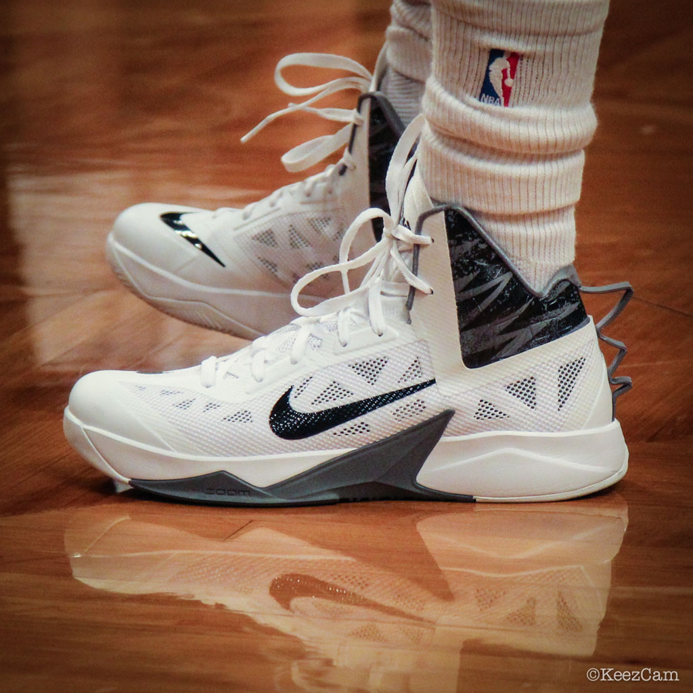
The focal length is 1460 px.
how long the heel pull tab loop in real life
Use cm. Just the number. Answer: 8.0
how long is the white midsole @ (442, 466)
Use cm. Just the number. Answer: 32.3
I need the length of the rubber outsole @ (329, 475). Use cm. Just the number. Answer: 32.4
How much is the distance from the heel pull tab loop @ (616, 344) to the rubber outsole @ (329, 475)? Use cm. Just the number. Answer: 19.0
